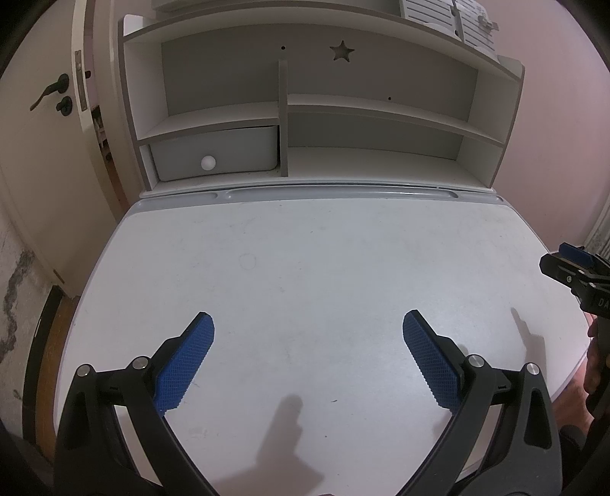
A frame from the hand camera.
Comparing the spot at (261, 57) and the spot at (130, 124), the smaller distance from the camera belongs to the spot at (130, 124).
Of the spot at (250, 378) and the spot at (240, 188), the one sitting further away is the spot at (240, 188).
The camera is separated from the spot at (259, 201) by 0.33 m.
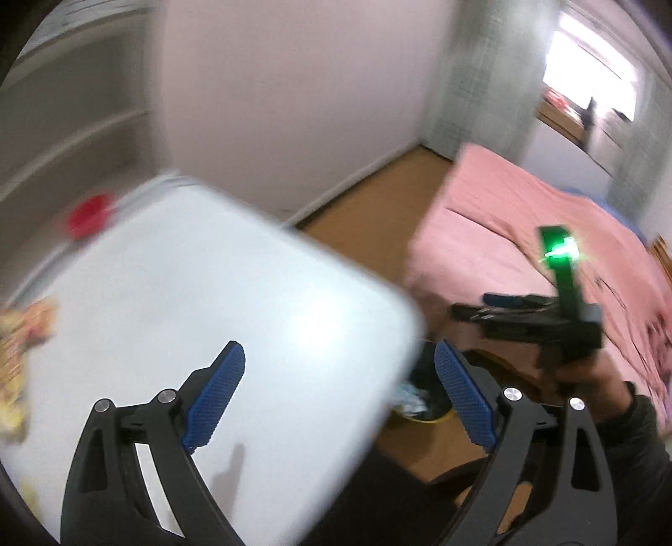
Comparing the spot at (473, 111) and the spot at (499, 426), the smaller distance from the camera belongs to the spot at (499, 426).
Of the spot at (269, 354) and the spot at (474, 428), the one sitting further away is the spot at (269, 354).
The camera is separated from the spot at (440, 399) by 0.69 m.
